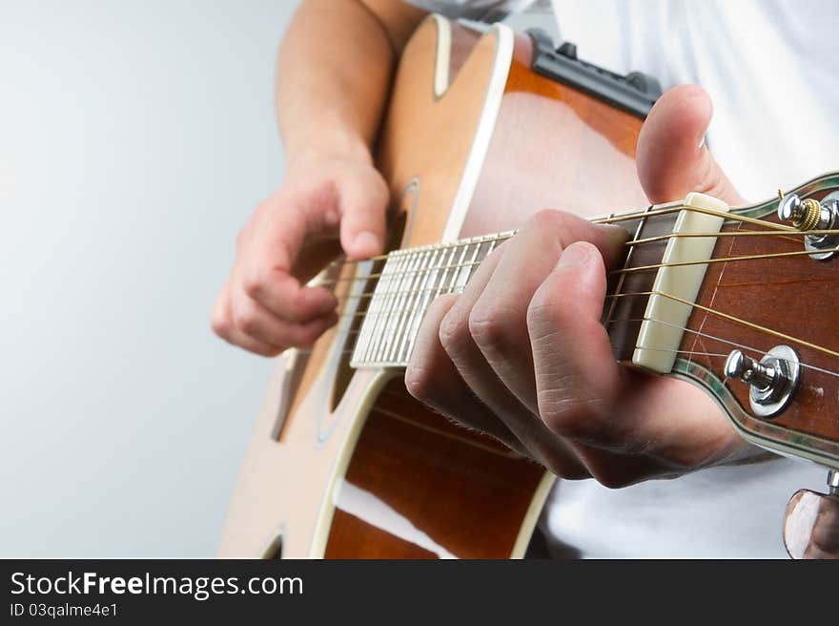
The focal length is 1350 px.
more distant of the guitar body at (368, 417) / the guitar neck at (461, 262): guitar body
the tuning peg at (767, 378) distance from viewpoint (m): 0.42
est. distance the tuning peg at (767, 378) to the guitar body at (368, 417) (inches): 13
